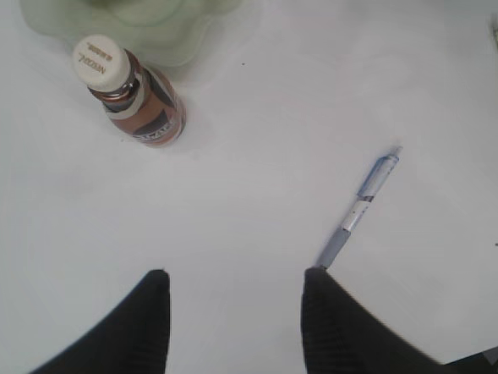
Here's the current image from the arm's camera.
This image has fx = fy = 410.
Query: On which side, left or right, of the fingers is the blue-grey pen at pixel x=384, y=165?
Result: right
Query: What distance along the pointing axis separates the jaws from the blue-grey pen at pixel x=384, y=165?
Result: 274 mm
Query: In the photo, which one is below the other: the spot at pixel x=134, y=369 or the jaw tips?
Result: the spot at pixel x=134, y=369
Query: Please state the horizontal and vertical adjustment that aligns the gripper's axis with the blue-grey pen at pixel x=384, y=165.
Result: right: 142 mm, then down: 47 mm
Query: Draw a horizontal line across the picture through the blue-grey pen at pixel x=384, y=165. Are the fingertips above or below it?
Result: below
